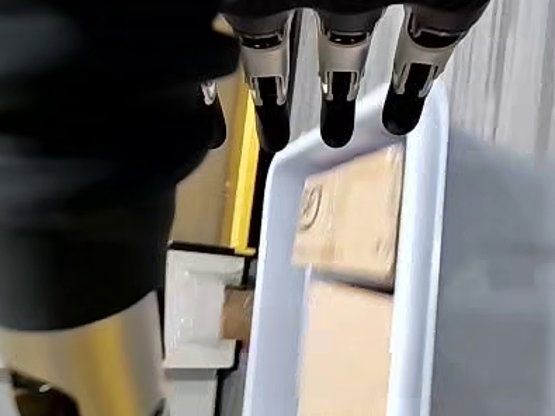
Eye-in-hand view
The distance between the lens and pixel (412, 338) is 219 mm.
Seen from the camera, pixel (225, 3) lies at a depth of 61 mm.
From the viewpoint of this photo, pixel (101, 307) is 65 mm away.
